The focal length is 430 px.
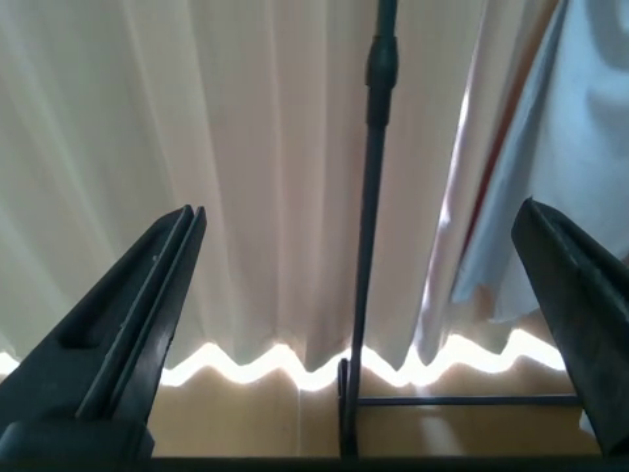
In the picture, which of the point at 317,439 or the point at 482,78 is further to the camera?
the point at 317,439

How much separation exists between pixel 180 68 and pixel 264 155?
0.588 ft

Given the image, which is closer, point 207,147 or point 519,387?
point 207,147

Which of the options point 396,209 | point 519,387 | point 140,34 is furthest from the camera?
point 519,387

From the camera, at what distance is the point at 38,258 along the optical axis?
0.79 metres

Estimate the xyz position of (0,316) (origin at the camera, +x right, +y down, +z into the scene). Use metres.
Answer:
(-0.664, 0.171, 0.909)

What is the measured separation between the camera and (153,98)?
0.61 meters

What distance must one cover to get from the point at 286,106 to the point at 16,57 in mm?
354

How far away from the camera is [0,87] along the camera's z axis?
0.59 meters

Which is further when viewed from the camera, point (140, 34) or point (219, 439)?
point (219, 439)

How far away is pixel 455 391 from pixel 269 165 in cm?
72.6

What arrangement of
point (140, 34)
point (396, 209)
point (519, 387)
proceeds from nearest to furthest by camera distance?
point (140, 34) → point (396, 209) → point (519, 387)

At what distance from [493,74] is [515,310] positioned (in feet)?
1.72

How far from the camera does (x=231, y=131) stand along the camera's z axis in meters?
0.64

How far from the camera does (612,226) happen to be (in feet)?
2.26

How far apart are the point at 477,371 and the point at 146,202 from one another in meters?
0.87

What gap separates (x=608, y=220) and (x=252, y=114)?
0.60 meters

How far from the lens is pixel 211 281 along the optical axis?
34.27 inches

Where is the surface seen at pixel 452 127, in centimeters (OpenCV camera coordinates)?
(20.1, -15.9, 62.0)

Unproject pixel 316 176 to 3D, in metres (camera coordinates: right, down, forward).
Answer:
(0.002, -0.095, 0.682)

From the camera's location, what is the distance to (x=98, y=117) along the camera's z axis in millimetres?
617

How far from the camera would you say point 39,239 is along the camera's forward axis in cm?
75.6

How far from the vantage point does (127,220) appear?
73.9 cm
